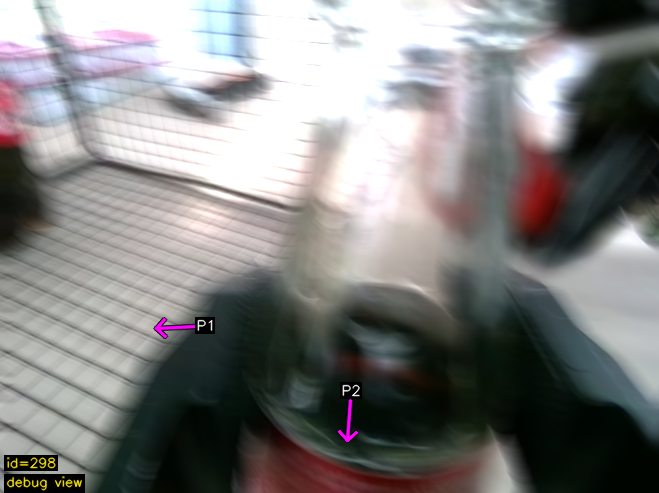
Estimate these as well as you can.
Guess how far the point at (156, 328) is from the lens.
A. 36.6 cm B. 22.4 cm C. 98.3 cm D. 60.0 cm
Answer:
B.
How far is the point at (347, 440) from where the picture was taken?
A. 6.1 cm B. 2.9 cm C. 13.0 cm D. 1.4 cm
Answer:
A.
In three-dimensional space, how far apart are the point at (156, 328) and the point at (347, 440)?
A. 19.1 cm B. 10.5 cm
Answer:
A.
